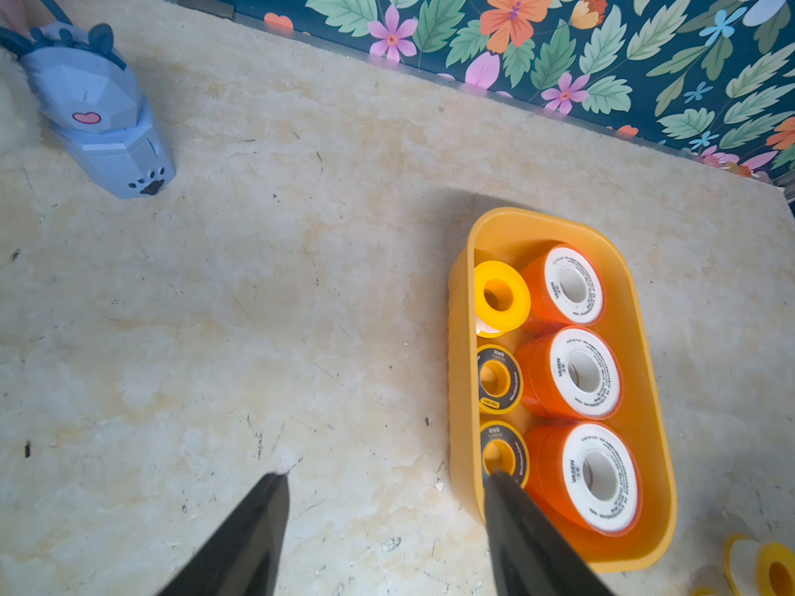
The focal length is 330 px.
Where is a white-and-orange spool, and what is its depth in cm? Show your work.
Location: (562, 280)
Edges: (551, 249), (566, 324)
Apparent size = √((566 - 551)² + (324 - 249)²) = 76 px
Actual size ≈ 6.4 cm
Distance = focal length · actual size / apparent size = 330 · 6.4 / 76 = 27.8 cm
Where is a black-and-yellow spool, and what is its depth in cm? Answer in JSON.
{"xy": [499, 369], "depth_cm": 29.2}
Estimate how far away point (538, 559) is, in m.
0.069
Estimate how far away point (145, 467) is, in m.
0.218
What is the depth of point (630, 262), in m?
0.400
